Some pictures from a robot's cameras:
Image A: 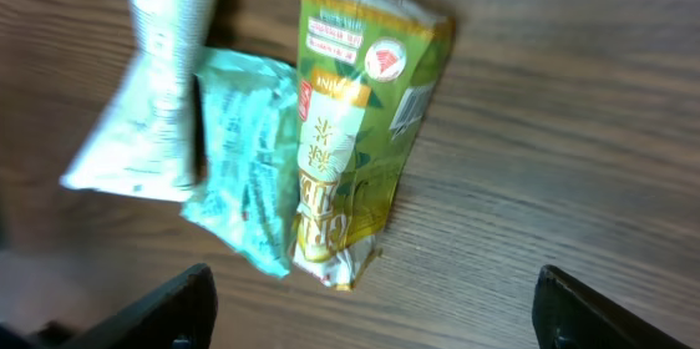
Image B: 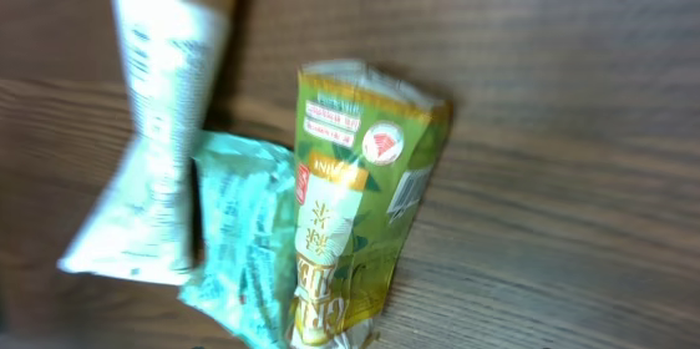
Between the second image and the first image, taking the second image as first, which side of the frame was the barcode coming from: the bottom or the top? the bottom
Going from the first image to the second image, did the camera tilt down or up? up
